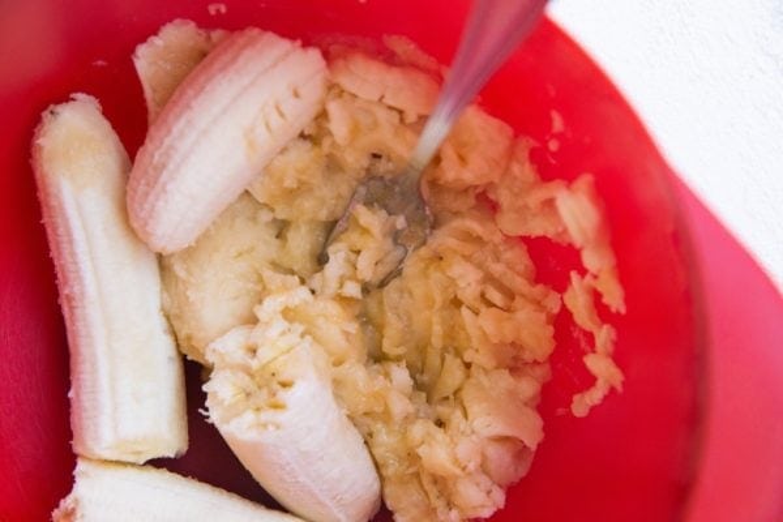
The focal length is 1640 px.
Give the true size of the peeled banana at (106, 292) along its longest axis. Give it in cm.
10.0 centimeters
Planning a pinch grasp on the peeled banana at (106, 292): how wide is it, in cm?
2.7 centimeters
